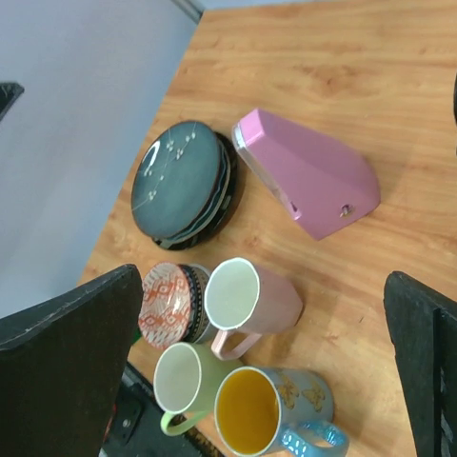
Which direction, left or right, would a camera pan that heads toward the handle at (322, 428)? right
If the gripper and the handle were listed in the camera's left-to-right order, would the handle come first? no
